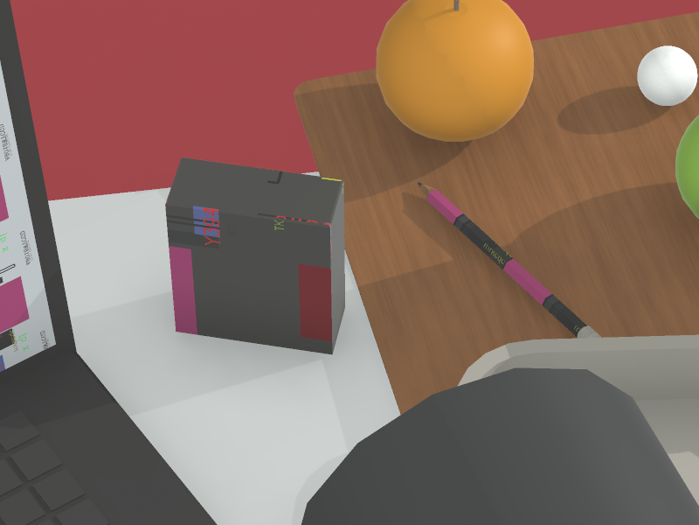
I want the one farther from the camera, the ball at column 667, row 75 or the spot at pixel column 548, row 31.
The spot at pixel column 548, row 31
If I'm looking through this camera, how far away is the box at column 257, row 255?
112 centimeters
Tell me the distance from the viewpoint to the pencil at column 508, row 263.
118 centimeters
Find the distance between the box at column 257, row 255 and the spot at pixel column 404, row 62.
14 centimeters
